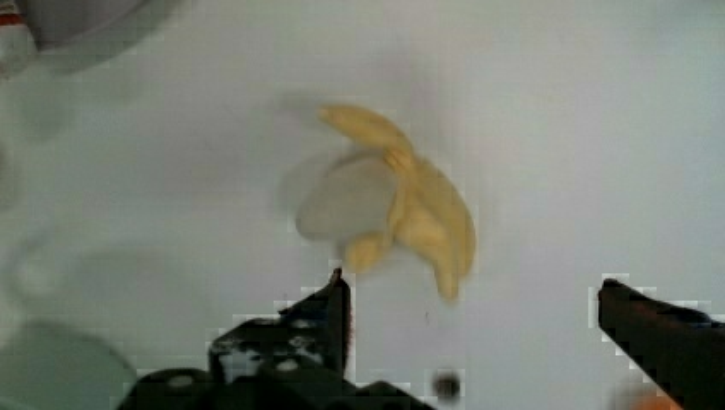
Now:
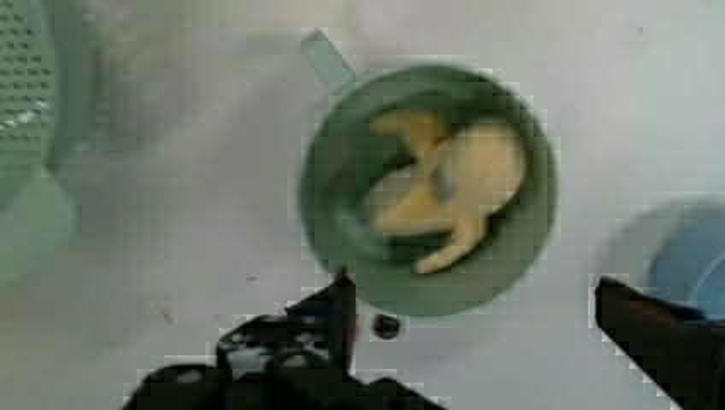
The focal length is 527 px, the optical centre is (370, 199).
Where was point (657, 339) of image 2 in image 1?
on the gripper
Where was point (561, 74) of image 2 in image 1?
out of view
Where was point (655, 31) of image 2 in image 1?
out of view
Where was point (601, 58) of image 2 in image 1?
out of view
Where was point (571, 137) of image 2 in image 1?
out of view
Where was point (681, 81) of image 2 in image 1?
out of view
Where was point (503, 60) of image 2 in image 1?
out of view
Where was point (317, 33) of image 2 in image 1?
out of view
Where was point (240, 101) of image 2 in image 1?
out of view
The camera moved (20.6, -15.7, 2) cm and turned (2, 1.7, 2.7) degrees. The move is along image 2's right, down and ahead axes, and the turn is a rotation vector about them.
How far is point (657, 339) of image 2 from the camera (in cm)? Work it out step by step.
Same point in image 1: it moves with the camera, so can't triangulate
Depth by eye ~ 13.8 cm
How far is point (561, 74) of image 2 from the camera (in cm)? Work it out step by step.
Same point in image 1: out of view, so can't triangulate
Depth by eye ~ 33.4 cm
